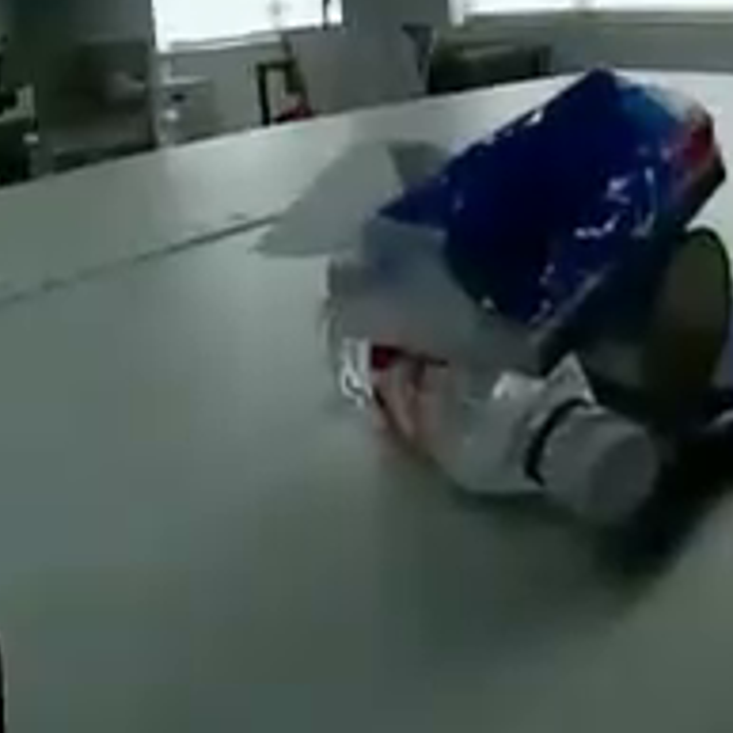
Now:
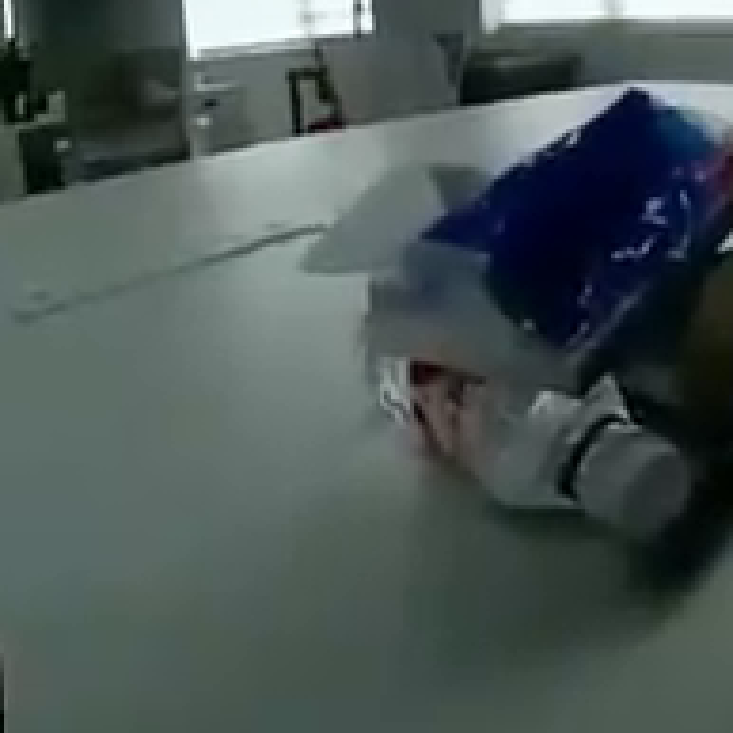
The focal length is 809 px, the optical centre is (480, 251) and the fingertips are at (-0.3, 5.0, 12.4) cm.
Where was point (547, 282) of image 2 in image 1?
[507, 260]
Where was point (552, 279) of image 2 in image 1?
[513, 257]
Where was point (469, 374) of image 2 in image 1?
[429, 356]
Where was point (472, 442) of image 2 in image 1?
[434, 427]
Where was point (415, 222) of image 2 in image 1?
[373, 199]
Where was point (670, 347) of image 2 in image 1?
[635, 327]
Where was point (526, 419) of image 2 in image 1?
[488, 403]
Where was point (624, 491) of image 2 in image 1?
[590, 474]
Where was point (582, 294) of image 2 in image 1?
[544, 272]
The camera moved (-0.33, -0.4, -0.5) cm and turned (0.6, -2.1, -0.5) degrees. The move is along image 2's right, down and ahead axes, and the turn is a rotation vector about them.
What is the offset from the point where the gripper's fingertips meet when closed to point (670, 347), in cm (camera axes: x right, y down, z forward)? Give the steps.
In image 1: (635, 327)
Lens distortion: small
With the camera's turn undone = (635, 327) rotated by (-0.6, 2.1, 0.5) degrees = (665, 338)
Disparity in y = 338 - 347 = -9 px, too small to triangulate
Depth ≈ 28.4 cm
Right of the camera = (x - centre x) * depth / focal length = (670 - 480) * 28.4 / 809 = 6.7 cm
Down from the camera = (y - centre y) * depth / focal length = (347 - 251) * 28.4 / 809 = 3.4 cm
From the fingertips = (right, down, depth) - fingertips = (6.7, 3.4, 28.4) - (-0.3, 5.0, 12.4) = (7.0, -1.6, 16.0) cm
If I closed now, would that point be between the fingertips? no
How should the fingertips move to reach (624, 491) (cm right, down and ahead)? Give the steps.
In image 1: (590, 474)
Lens distortion: small
With the camera's turn undone = (590, 474) rotated by (-0.6, 2.1, 0.5) degrees = (619, 486)
Disparity in x = 619 - 624 = -5 px, too small to triangulate
Depth ≈ 23.9 cm
Right of the camera ≈ 4.4 cm
Down from the camera ≈ 7.4 cm
From the fingertips = (right, down, depth) - fingertips = (4.4, 7.4, 23.9) - (-0.3, 5.0, 12.4) = (4.7, 2.4, 11.5) cm
If I closed now, would that point be between the fingertips? no
